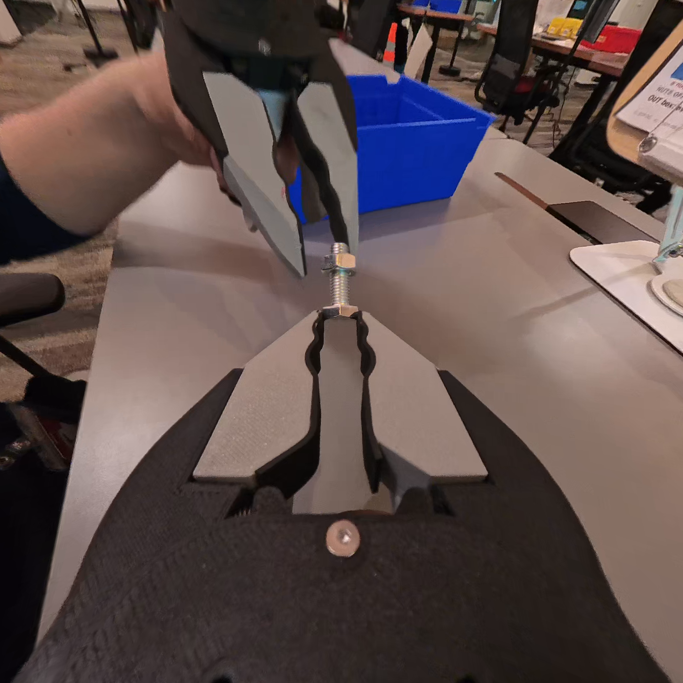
Input: How do the point at (676, 425) and the point at (433, 80) compare, which is closer to the camera?
Output: the point at (676, 425)
Input: Depth to the point at (23, 558), please.
Output: 204 mm
Input: Which of the point at (574, 81) and the point at (59, 490) is at the front, depth-wise?
Output: the point at (59, 490)
Input: what is distance between the point at (574, 81) and the point at (433, 80)
Output: 2274 mm
Input: Find the depth of the point at (264, 340).
Output: 246 mm
Input: How much is the distance from the point at (429, 412) to the point at (23, 558)?
Output: 311 mm
